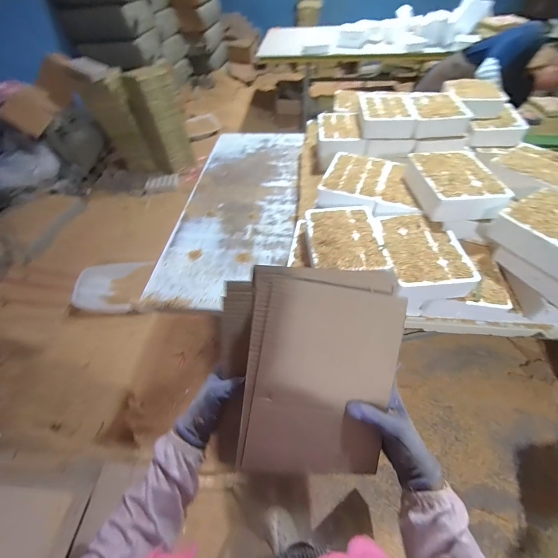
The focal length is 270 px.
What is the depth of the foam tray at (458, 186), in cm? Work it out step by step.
Endpoints: (414, 198), (512, 192)
True span ≈ 27.7 cm
Span in the image = √((512 − 414)² + (198 − 192)²) = 98 px
Depth = focal length × true span / span in the image = 270 × 27.7 / 98 = 76.3 cm
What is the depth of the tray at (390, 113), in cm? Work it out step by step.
Endpoints: (360, 118), (415, 118)
True span ≈ 22.0 cm
Span in the image = 415 − 360 = 55 px
Depth = focal length × true span / span in the image = 270 × 22.0 / 55 = 108.0 cm
